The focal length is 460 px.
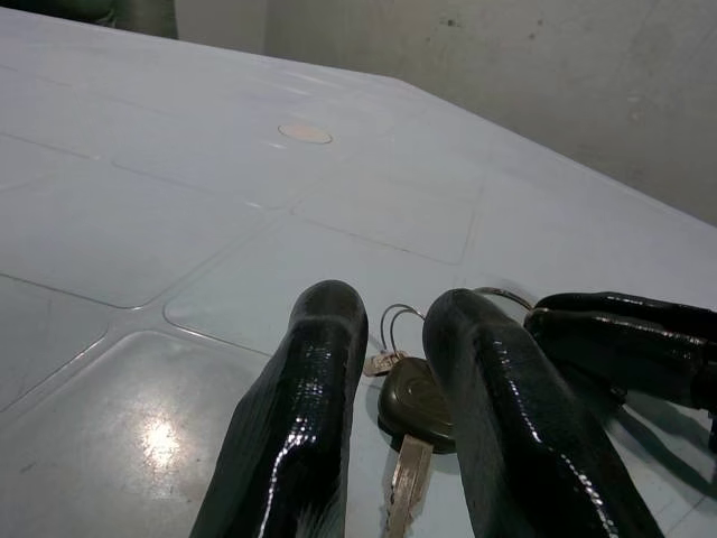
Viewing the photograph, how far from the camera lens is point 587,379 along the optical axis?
206mm

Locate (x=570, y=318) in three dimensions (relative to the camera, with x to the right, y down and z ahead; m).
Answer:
(0.091, 0.023, 0.200)

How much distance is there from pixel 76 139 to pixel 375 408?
0.26 m

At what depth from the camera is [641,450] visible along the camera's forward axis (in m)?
0.17

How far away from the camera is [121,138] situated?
0.980 feet

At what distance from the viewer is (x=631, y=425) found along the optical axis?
0.610 ft

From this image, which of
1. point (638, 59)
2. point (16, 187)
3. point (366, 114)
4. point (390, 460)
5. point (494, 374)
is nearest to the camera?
point (494, 374)

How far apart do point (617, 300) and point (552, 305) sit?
0.03 m

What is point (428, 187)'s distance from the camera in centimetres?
36.7

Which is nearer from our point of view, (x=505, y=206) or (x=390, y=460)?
(x=390, y=460)

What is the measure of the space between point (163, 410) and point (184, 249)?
0.09 metres

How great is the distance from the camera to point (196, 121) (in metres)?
0.37

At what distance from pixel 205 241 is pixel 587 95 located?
33.03 inches

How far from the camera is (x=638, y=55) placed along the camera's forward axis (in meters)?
0.77

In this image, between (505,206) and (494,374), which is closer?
(494,374)

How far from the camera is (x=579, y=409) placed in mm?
63

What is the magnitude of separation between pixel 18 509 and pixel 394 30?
1.12 m

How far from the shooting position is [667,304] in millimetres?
183

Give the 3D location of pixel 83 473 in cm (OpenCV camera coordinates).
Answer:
(-7.1, 5.2, 11.4)

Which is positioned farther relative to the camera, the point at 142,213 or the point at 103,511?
the point at 142,213

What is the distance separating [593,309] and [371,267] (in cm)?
10.6

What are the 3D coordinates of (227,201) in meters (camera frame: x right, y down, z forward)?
(-0.079, -0.038, 0.260)

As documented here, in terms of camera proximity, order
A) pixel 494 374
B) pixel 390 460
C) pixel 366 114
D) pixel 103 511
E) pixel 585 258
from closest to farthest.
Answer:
pixel 494 374 → pixel 103 511 → pixel 390 460 → pixel 585 258 → pixel 366 114
